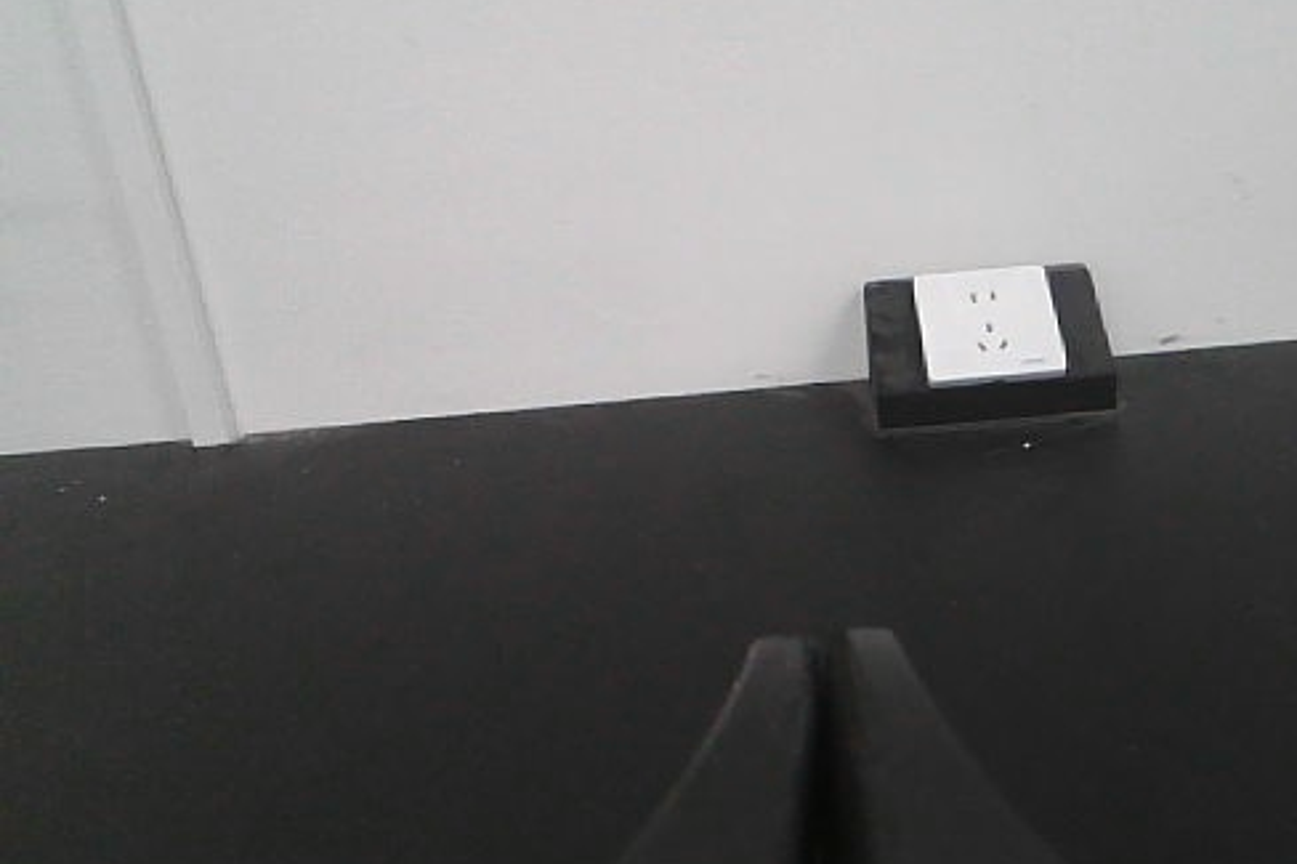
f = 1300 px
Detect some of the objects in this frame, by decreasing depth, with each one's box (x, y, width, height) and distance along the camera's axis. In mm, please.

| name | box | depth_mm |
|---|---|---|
| white power outlet | [914, 266, 152, 119] | 800 |
| black outlet box | [864, 263, 252, 170] | 779 |

